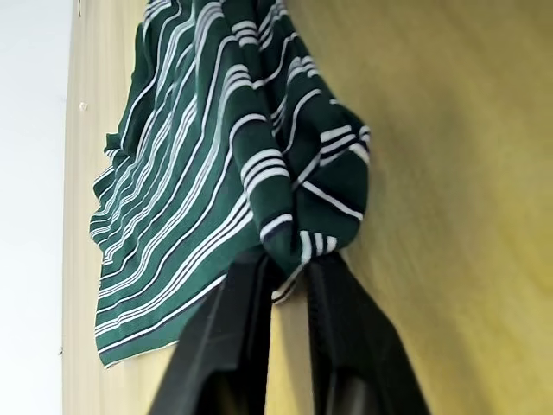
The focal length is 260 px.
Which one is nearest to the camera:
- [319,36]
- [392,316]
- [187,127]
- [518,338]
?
[518,338]

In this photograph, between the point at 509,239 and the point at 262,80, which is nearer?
the point at 509,239

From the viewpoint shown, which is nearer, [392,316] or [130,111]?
[392,316]

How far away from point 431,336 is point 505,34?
0.280 feet

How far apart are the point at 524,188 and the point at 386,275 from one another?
1.65 inches

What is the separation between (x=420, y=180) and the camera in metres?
0.08

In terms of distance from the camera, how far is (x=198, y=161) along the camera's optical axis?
0.14 m

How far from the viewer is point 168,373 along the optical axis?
5.4 cm

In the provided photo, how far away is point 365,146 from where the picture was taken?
3.33 inches

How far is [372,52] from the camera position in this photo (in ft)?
0.31

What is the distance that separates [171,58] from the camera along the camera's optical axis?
0.18 meters

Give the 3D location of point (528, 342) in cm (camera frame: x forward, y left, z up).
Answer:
(6.2, -5.9, -2.8)

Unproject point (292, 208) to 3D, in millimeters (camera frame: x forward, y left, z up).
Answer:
(83, -4, 5)

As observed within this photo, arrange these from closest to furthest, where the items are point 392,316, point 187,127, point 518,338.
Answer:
point 518,338 < point 392,316 < point 187,127

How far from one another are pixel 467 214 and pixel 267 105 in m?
0.08

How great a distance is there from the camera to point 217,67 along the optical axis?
0.11 metres

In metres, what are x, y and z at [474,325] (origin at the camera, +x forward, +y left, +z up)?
(0.070, -0.052, -0.027)

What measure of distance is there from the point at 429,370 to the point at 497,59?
88mm

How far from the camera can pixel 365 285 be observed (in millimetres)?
89

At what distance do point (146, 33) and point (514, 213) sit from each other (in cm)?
25.6

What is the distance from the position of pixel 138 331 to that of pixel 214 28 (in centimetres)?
19.9

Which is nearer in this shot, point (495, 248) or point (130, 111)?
point (495, 248)

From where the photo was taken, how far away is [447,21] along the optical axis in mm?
78
